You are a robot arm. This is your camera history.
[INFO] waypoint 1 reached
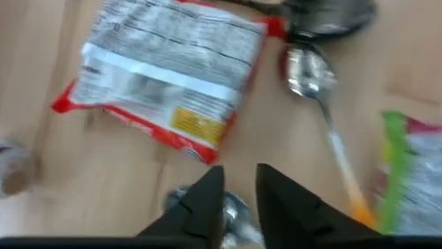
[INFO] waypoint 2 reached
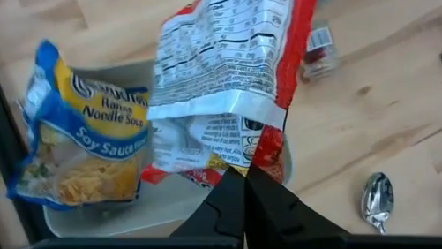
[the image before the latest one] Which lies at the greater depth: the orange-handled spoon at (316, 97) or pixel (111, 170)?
pixel (111, 170)
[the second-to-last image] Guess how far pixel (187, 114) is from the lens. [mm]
181 mm
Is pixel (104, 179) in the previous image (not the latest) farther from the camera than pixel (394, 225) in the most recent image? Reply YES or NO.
NO
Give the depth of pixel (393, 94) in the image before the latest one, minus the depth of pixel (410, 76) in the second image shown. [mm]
-159 mm
